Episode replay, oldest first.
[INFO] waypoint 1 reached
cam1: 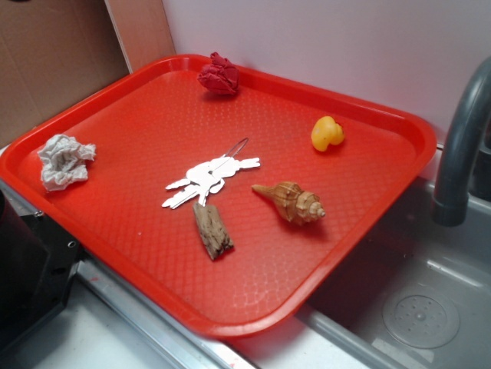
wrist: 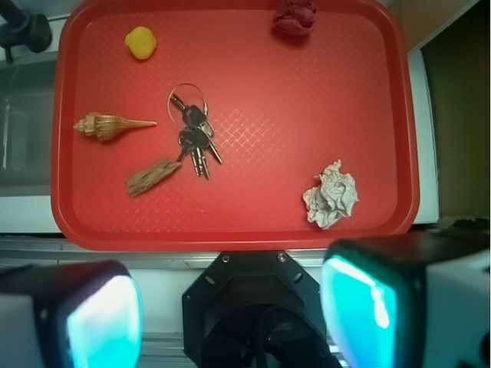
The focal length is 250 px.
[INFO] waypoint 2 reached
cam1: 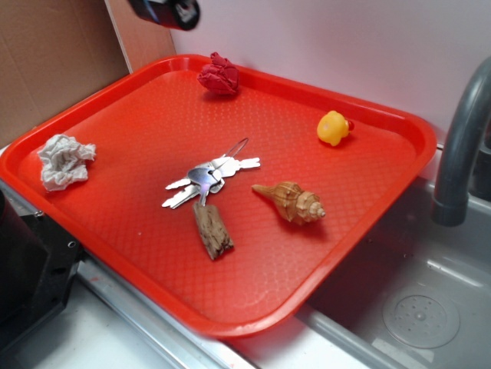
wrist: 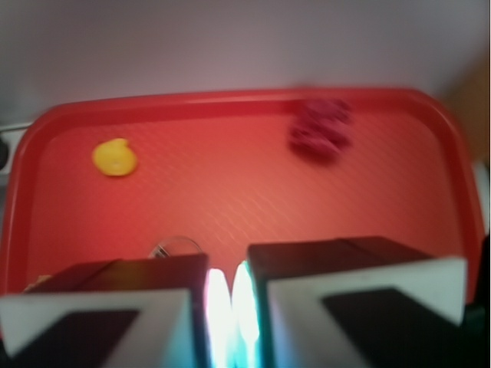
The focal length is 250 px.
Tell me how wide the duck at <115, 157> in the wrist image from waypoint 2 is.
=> 3.3 centimetres
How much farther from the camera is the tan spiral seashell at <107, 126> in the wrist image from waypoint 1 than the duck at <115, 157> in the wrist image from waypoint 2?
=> 5.4 centimetres
